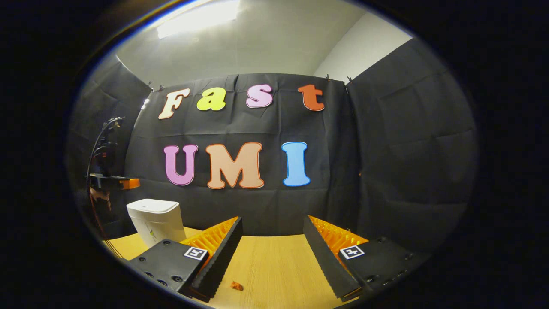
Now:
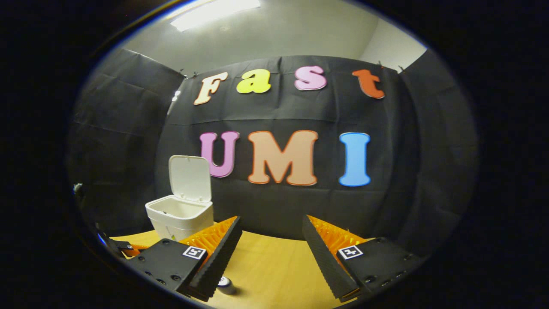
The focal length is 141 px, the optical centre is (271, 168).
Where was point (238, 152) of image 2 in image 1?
[197, 163]
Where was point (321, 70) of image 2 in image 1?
[269, 88]
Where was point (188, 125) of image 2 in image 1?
[153, 138]
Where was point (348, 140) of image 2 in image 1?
[288, 149]
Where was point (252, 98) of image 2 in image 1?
[209, 115]
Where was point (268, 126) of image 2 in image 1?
[222, 140]
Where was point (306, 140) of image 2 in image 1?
[253, 151]
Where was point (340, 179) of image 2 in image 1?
[284, 180]
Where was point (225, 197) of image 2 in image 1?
[189, 202]
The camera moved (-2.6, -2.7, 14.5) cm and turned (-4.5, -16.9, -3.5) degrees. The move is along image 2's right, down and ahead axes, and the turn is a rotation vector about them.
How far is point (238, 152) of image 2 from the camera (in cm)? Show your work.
Same point in image 1: (197, 163)
Lens distortion: too large to triangulate
Depth ≈ 75.2 cm
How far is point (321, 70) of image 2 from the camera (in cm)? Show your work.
Same point in image 1: (269, 88)
Lens distortion: too large to triangulate
Depth ≈ 64.4 cm
